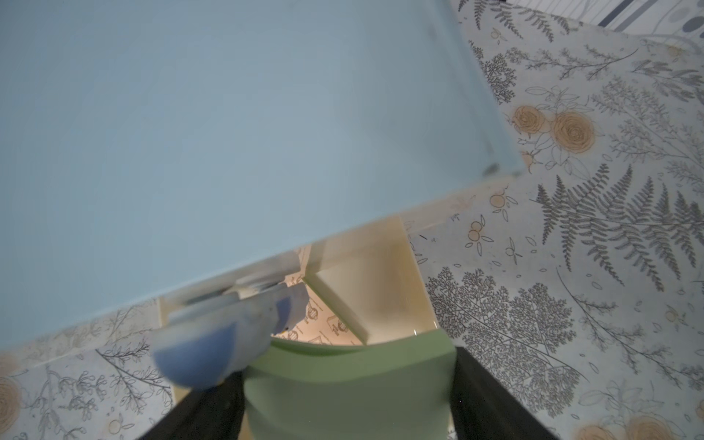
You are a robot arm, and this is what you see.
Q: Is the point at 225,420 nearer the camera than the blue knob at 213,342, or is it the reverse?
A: blue knob at 213,342
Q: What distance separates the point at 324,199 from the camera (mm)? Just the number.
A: 47
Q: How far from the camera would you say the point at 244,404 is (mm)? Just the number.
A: 87
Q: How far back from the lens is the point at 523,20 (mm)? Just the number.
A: 252
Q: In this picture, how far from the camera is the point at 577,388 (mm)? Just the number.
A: 190
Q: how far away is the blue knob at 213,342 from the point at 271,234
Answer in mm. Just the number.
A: 33
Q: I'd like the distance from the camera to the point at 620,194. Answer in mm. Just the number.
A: 218
